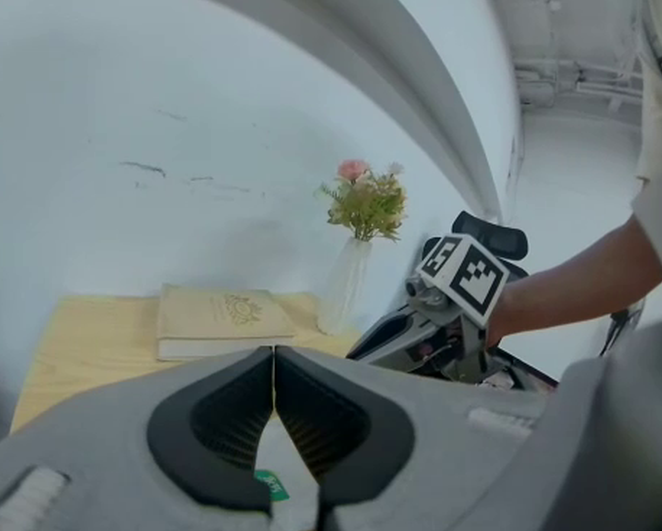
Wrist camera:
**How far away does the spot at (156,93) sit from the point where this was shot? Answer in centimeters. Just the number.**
21.5

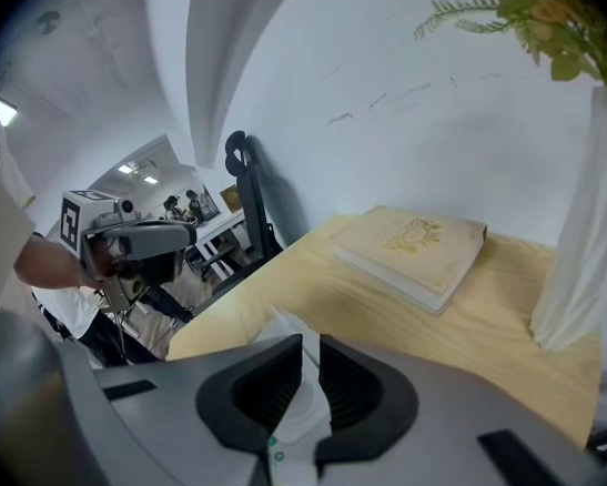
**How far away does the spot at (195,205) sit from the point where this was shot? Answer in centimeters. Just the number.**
261.8

